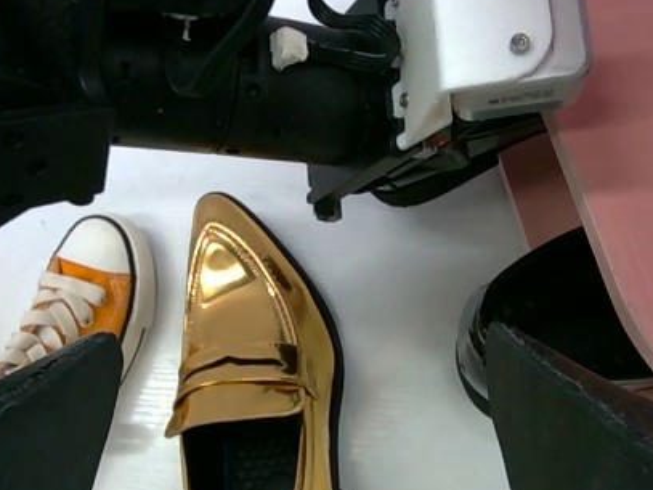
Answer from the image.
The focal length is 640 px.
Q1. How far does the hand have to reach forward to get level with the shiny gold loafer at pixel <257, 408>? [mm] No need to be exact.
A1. 82

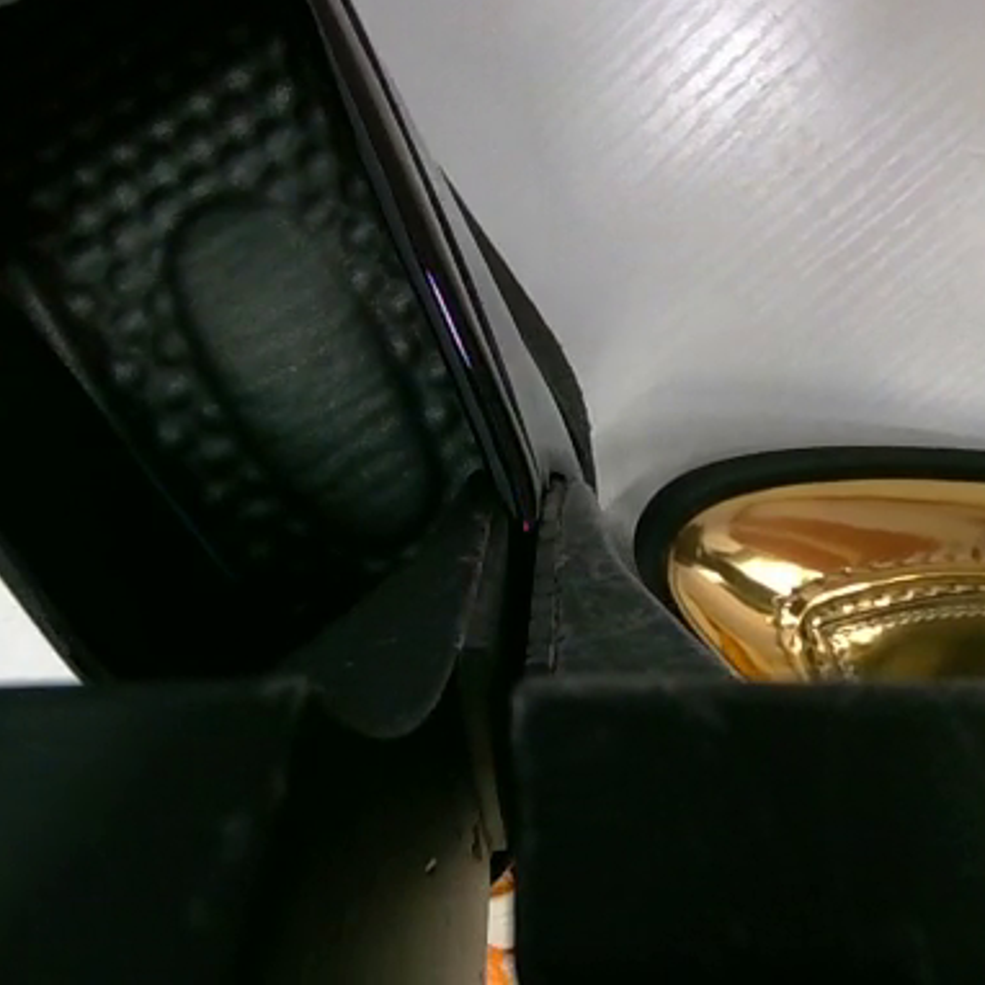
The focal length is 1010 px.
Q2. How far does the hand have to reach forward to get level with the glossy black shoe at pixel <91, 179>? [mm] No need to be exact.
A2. 53

